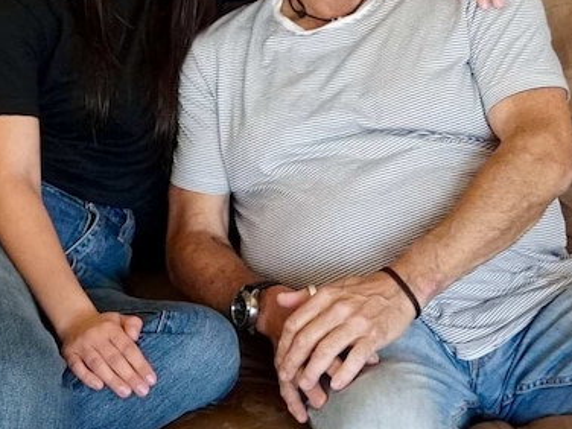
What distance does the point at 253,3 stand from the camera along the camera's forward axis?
1.90m

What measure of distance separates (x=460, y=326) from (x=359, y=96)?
340mm

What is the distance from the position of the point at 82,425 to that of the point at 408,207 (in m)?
0.51

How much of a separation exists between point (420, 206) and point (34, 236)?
50 cm

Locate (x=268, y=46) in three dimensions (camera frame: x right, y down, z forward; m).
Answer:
(-0.02, -0.24, 1.82)

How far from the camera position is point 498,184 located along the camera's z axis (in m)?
1.64

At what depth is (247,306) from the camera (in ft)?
5.47

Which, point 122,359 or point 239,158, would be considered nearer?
point 122,359

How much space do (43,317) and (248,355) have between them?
0.95ft

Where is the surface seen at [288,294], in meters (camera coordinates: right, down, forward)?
(0.00, 0.10, 1.61)

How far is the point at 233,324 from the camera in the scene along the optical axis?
1.72 metres

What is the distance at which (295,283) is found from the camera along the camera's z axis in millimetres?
1756

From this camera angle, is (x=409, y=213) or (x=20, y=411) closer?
(x=20, y=411)

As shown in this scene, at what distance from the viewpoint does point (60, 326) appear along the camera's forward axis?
1.61 metres

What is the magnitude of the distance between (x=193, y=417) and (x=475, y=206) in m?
0.44

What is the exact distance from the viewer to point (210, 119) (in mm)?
1830

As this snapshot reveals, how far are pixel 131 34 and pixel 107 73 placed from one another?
0.29ft

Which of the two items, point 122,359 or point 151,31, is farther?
point 151,31

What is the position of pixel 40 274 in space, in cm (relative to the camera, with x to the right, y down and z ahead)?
(-31, 8, 163)

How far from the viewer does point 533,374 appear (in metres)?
1.63

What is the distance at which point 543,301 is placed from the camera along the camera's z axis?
5.60 feet
